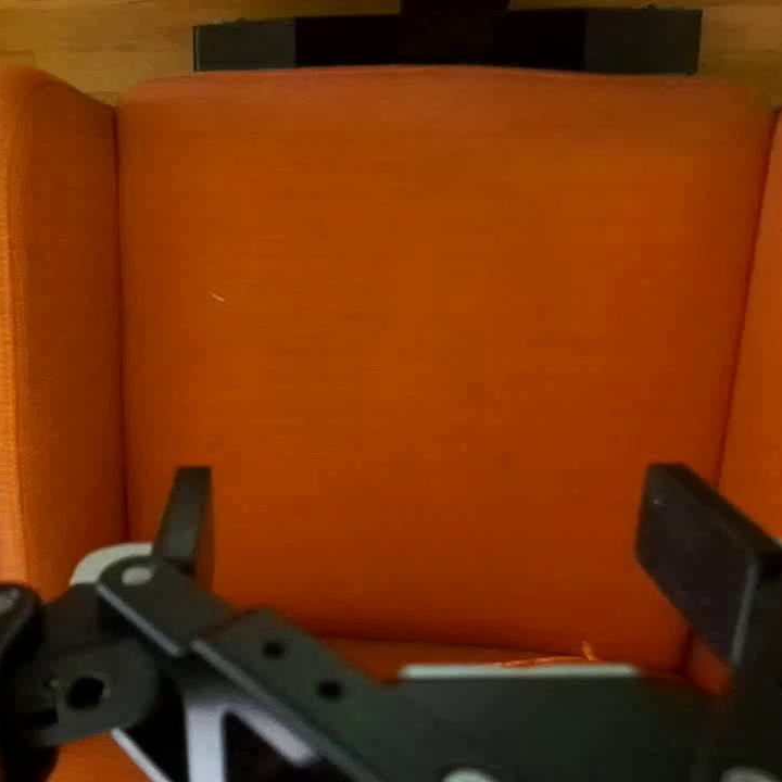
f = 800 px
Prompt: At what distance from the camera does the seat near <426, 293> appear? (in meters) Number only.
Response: 0.715

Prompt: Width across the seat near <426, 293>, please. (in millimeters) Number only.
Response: 549

